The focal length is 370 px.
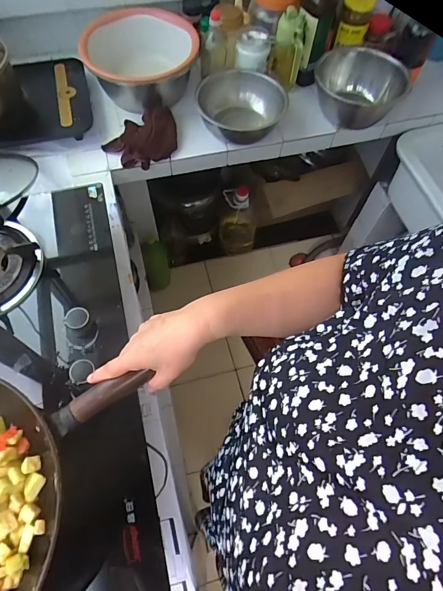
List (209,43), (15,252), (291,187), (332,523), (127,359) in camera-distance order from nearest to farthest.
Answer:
(332,523)
(127,359)
(15,252)
(209,43)
(291,187)

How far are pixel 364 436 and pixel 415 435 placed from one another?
0.036m

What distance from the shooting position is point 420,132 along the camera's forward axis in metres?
1.032

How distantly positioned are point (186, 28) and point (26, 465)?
116.8 centimetres

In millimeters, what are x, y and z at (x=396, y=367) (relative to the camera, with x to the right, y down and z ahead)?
(117, 48, 248)

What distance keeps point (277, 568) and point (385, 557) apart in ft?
0.253

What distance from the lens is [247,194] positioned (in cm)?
138.5

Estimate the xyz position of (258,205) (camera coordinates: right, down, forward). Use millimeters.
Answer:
(144, -350, 1444)

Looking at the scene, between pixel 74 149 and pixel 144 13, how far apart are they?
43.6 cm

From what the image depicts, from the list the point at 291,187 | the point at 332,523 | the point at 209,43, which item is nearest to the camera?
the point at 332,523

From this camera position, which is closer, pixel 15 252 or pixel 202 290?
pixel 15 252

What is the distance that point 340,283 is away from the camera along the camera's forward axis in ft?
1.352

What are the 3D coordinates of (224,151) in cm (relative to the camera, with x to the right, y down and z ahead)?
(0.7, -37.2, 95.9)

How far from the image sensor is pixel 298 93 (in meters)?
1.030

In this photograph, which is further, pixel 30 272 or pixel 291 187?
pixel 291 187

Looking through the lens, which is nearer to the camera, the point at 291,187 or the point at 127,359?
the point at 127,359

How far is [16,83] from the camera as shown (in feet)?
3.164

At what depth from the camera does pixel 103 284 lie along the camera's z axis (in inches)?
84.81

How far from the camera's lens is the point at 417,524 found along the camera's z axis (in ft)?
0.599

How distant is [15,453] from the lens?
45.6 cm

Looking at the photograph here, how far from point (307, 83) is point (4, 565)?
1213 millimetres

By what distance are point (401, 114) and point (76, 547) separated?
123.3 centimetres

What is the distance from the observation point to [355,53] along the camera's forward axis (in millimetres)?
977
